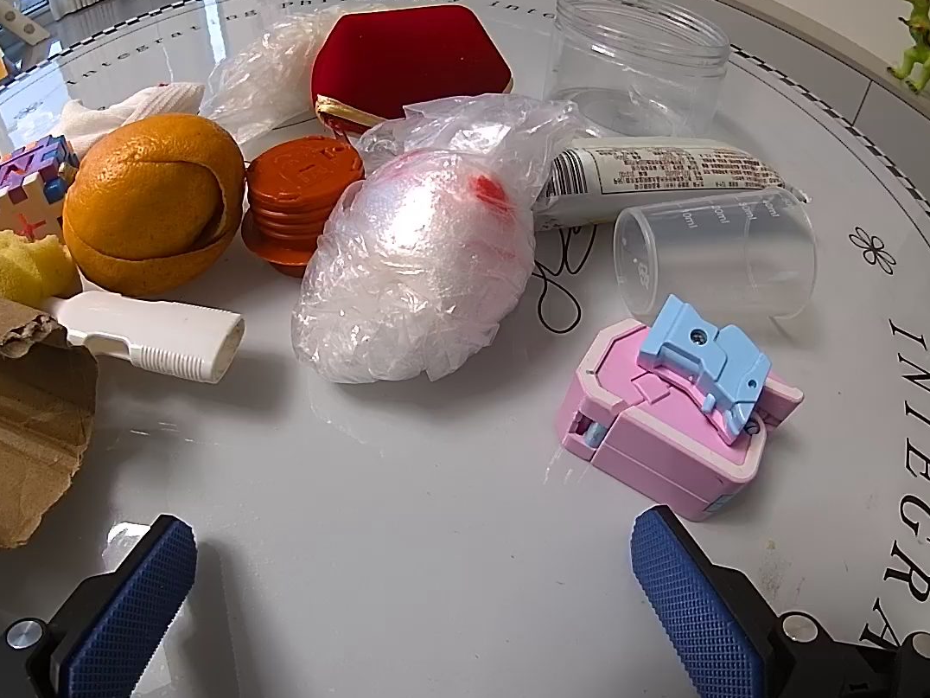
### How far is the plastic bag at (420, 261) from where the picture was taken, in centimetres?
I'd say 11.2 centimetres.

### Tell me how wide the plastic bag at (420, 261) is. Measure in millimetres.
Looks like 49 millimetres.

